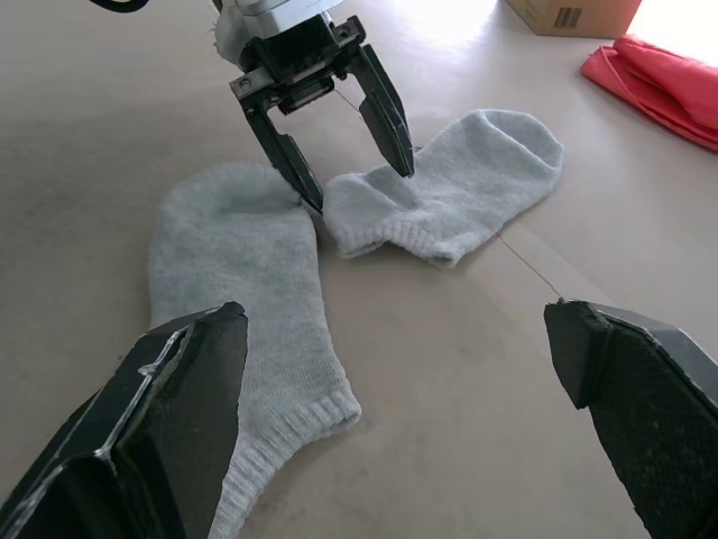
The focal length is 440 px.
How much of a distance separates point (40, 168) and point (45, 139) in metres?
0.031

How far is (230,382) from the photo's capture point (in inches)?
3.39

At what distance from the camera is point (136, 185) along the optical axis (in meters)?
0.248

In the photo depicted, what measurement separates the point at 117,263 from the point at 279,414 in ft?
0.374

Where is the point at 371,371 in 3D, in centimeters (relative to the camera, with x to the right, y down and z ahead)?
(0.5, 4.2, 17.6)

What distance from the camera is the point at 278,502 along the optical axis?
143mm

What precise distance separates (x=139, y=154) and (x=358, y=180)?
0.455ft

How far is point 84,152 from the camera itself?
0.869ft

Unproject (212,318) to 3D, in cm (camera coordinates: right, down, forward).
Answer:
(-2.8, 1.0, 8.5)

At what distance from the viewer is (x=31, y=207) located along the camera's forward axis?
23.1 centimetres

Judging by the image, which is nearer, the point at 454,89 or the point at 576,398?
the point at 576,398

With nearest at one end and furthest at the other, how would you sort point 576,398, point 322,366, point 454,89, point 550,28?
point 576,398, point 322,366, point 454,89, point 550,28

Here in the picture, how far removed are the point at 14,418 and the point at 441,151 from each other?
0.254 m

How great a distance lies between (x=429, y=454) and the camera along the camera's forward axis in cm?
15.5

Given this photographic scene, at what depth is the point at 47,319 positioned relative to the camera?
18.5 cm

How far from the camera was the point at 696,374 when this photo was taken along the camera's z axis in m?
0.062

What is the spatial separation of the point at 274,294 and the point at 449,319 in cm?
8.0

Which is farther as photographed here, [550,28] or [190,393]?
[550,28]

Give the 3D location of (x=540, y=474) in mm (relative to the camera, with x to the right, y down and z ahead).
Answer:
(64, 72, 152)

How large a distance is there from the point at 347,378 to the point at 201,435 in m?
0.107

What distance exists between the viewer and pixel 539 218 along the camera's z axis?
0.247 metres

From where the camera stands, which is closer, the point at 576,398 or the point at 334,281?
the point at 576,398

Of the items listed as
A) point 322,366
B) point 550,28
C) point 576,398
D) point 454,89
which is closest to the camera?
point 576,398
